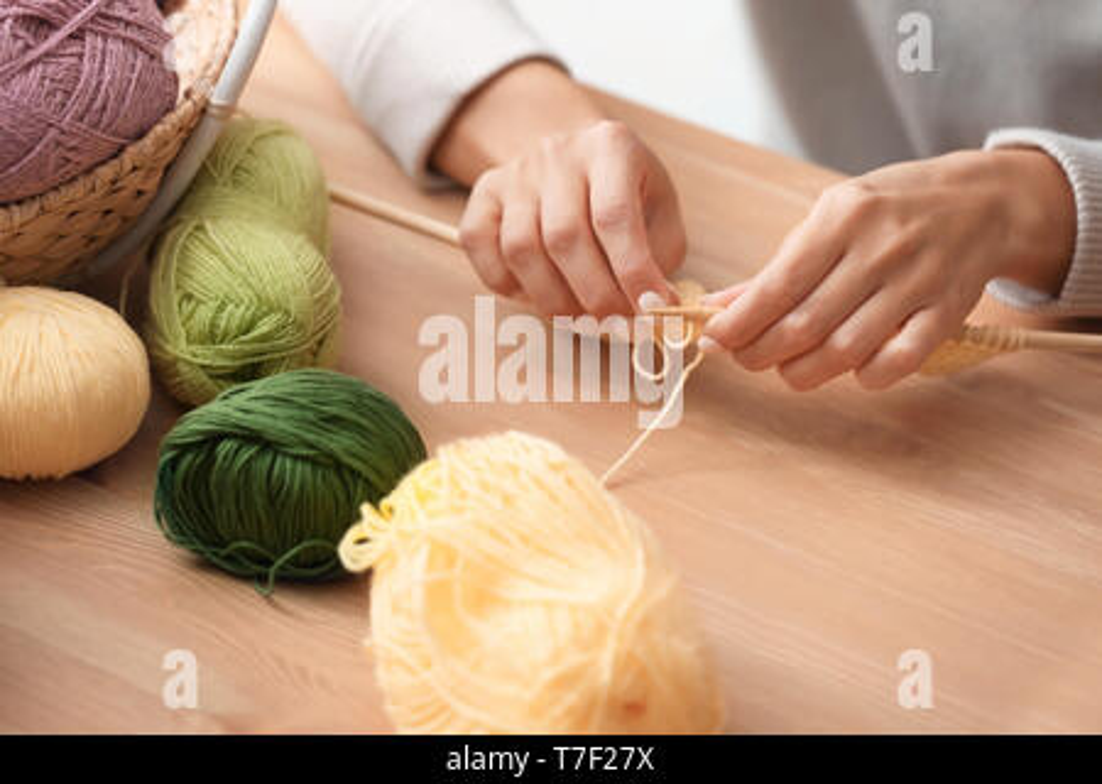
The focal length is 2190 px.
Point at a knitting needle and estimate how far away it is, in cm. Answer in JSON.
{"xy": [395, 214], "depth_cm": 85.8}
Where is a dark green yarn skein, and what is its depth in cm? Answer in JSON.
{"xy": [280, 471], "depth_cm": 68.2}
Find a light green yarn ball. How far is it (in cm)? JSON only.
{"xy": [246, 268], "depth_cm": 74.6}
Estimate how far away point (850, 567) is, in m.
0.728
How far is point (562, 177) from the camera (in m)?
0.806
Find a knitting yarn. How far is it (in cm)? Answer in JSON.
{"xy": [522, 601], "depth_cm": 62.1}
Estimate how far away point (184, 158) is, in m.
0.773
